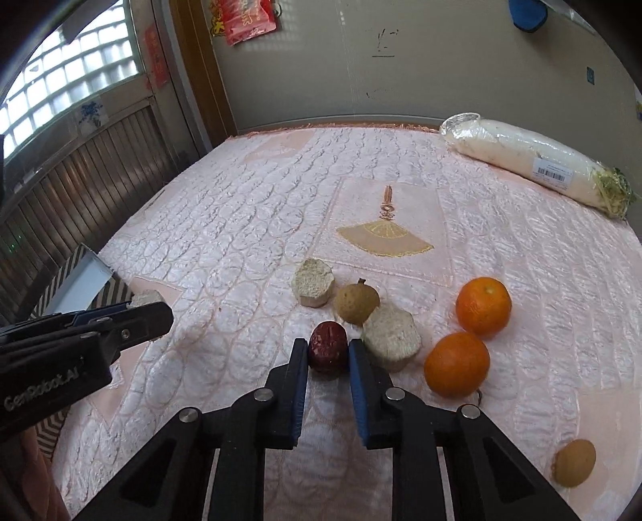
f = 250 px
How far away from the viewer does the red date at 328,347 sit (centimetres)? Number only. 11.4
From the image, estimate how long the red date at 328,347 really is. (in centimetres) Number only. 2.8
For my lab report, what is the width of the red date at 328,347 (centimetres)? Number only. 1.9
Compute the depth of the longan at 356,302 in camera coordinates. (in centimetres) Number only. 13.0
